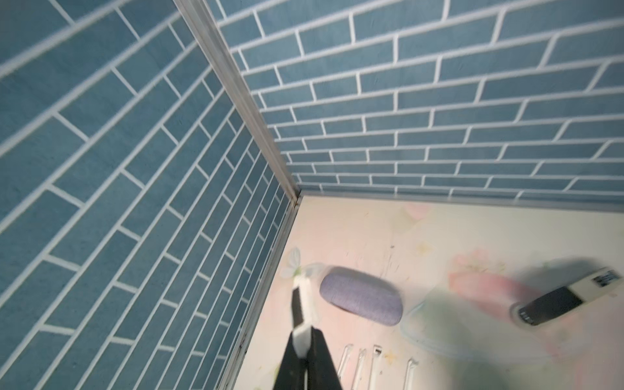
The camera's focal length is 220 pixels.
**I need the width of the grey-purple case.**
Approximately 0.091m

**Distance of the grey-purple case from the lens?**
Approximately 0.427m

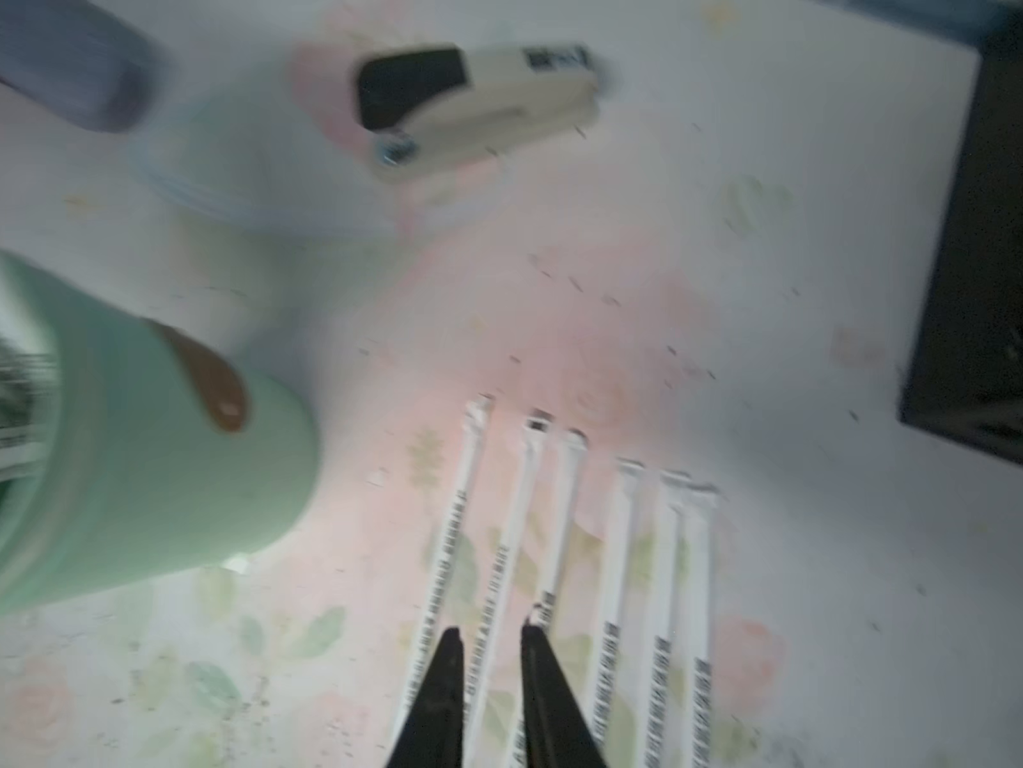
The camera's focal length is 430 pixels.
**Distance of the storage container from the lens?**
Approximately 0.139m

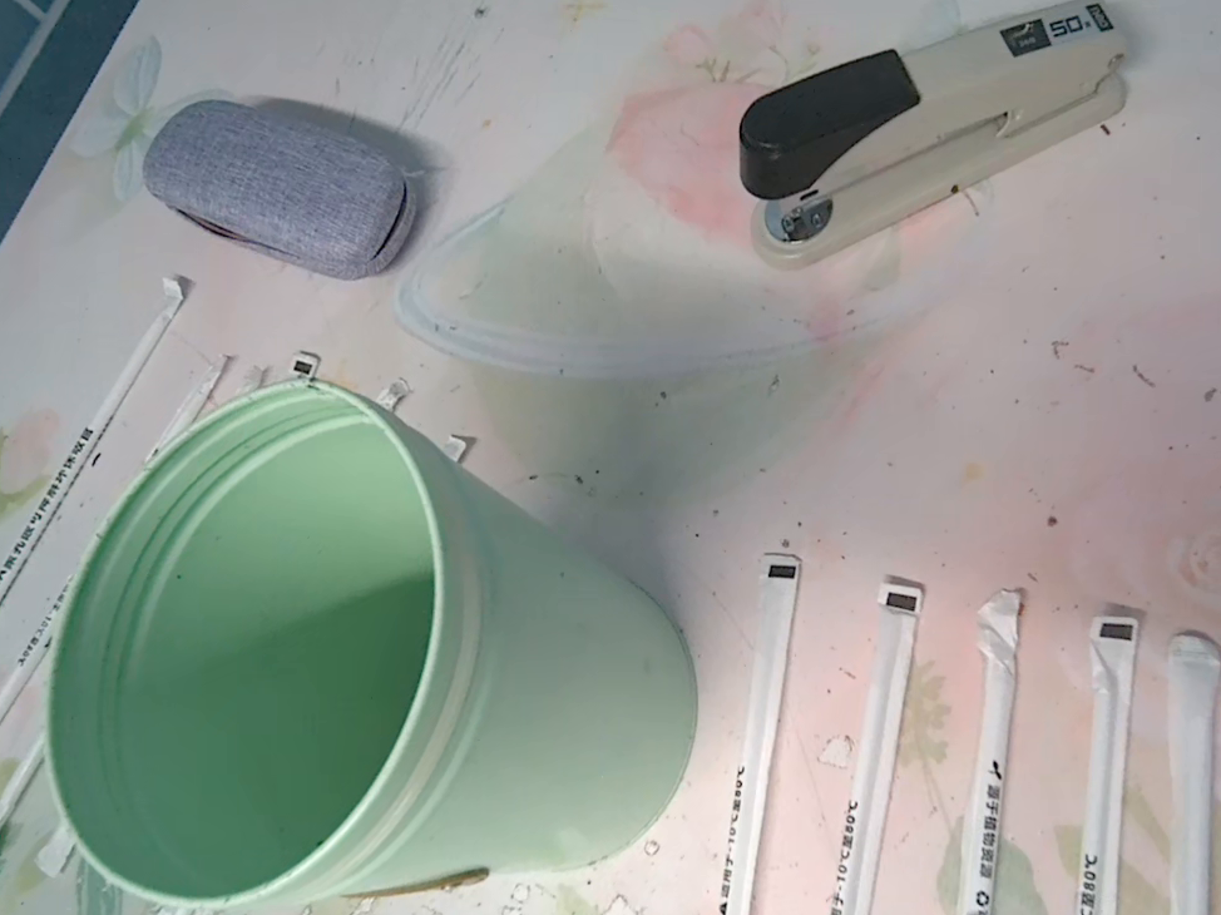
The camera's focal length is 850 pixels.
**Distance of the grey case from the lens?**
Approximately 0.406m

